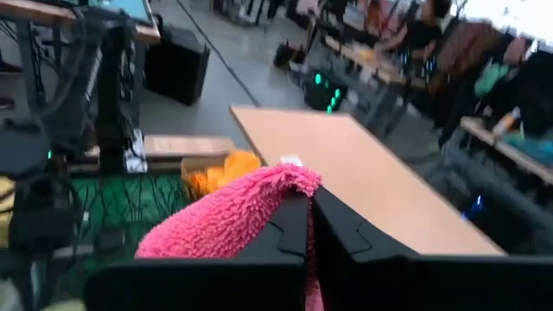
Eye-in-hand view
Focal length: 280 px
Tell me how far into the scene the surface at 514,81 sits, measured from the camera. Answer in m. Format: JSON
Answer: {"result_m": 3.014}
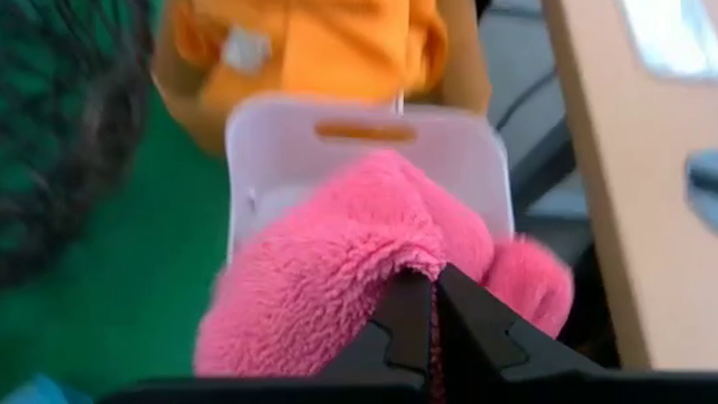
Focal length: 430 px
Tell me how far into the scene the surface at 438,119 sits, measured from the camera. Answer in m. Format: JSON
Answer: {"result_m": 0.235}
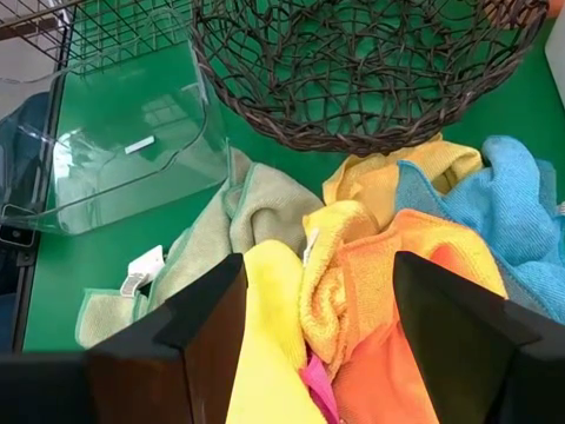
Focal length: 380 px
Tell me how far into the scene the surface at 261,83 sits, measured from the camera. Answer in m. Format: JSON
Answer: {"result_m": 0.447}
